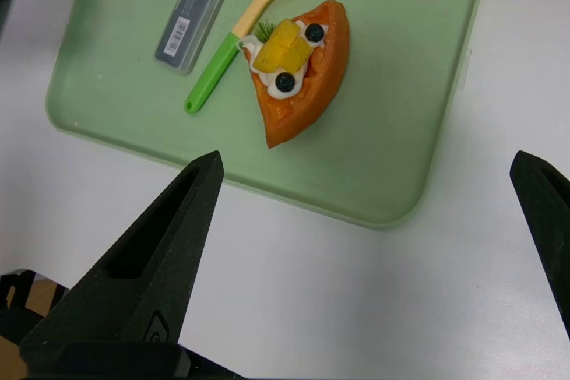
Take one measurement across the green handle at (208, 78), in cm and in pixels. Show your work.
Real span ≈ 7.7 cm
Endpoints: (187, 112), (236, 36)
Span in pixels = √((236 − 187)² + (112 − 36)²) = 90 px
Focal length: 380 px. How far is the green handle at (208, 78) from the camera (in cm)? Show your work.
Depth = focal length × real span / span in pixels = 380 × 7.7 / 90 = 32.5 cm
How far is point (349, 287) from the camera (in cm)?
27.5
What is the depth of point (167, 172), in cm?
33.4
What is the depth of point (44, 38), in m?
0.400
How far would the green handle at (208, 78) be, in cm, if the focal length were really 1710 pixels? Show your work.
Depth = focal length × real span / span in pixels = 1710 × 7.7 / 90 = 146.3 cm
